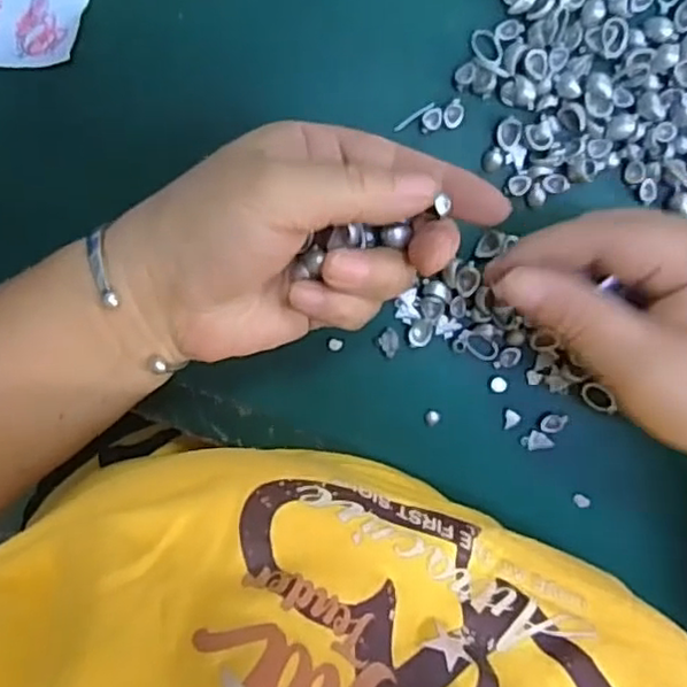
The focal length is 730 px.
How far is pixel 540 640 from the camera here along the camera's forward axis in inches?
8.92

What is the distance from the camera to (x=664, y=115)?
0.30m

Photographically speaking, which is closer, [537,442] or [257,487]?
[257,487]

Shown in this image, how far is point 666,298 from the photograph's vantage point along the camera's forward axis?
0.792ft

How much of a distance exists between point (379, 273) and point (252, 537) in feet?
0.31

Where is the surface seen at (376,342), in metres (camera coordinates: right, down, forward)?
(0.013, 0.000, 0.315)

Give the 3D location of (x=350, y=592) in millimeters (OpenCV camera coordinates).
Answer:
(2, 69, 206)

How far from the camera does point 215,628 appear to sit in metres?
0.18

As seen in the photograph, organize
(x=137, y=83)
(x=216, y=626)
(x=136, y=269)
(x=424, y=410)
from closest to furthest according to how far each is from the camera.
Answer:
1. (x=216, y=626)
2. (x=136, y=269)
3. (x=137, y=83)
4. (x=424, y=410)

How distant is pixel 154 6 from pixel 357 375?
17.2cm

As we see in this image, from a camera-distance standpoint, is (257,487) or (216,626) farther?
(257,487)

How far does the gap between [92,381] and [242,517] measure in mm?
79

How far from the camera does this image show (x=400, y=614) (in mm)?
212

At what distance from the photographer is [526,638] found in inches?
8.88

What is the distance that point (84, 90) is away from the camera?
11.27 inches

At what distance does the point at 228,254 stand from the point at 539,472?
18.1 centimetres

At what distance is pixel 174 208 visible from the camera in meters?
0.23

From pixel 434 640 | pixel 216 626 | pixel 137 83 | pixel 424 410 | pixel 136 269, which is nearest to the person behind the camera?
pixel 216 626

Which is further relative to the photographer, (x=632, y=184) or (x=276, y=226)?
(x=632, y=184)

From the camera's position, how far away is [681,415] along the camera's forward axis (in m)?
0.24

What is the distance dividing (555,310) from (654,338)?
0.03 m

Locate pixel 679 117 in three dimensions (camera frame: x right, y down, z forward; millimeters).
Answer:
(133, -90, 299)
